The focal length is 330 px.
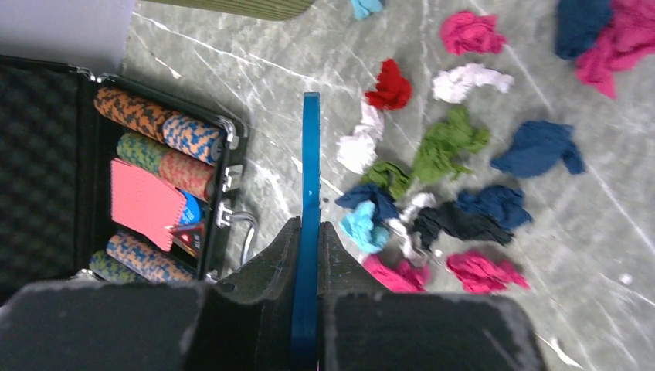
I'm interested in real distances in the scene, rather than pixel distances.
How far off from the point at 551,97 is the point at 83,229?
57.3 cm

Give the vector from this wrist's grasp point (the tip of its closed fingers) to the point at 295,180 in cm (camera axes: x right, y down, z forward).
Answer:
(-2.8, -2.5, 21.3)

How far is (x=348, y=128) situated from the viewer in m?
0.326

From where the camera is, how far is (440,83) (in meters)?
0.276

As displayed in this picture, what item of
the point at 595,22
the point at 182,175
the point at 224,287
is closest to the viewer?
the point at 224,287

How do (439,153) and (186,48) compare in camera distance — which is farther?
(186,48)

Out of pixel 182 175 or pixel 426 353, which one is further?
pixel 182 175

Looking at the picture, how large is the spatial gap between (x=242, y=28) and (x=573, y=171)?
1.092ft

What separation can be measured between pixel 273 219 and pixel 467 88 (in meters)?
0.240

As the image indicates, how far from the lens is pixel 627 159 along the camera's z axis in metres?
0.246

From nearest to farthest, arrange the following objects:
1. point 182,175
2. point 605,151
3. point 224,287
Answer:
1. point 224,287
2. point 605,151
3. point 182,175

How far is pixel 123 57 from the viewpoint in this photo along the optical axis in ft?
1.392

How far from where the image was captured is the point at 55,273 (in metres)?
0.464

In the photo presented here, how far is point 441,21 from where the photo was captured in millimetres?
275

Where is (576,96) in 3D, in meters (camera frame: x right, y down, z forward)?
(0.190, -0.069, 0.250)

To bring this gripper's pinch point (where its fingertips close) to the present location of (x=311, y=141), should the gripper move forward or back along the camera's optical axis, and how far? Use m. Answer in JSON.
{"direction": "back", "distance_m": 0.021}

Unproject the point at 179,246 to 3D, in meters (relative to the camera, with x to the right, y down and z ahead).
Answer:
(-0.184, 0.073, 0.416)

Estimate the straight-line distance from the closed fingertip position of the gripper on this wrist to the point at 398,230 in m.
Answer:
0.190

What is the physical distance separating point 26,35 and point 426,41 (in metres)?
0.396

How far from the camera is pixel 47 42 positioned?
353 millimetres

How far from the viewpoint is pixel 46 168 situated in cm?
40.3

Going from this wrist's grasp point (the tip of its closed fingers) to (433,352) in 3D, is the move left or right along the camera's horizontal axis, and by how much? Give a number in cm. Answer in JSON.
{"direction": "right", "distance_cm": 1.6}

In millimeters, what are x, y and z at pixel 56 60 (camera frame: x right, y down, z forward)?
(-304, -143, 371)

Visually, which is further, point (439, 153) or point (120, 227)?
point (120, 227)

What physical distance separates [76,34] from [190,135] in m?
0.183

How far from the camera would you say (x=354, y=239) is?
1.048 ft

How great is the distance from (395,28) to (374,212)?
0.538 feet
